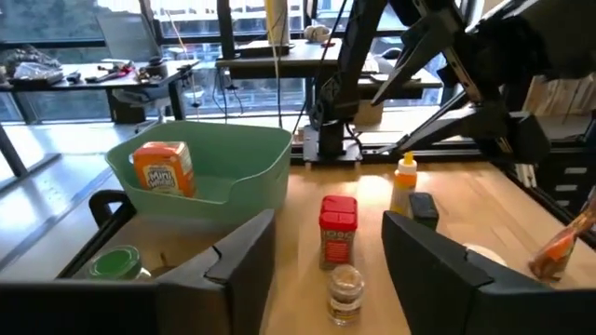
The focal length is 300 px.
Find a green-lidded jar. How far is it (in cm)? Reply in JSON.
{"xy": [116, 265], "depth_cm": 27.6}
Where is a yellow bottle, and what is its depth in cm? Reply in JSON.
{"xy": [406, 173], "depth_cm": 46.3}
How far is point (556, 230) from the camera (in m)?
0.47
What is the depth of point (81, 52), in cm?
302.0
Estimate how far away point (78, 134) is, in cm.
317.9
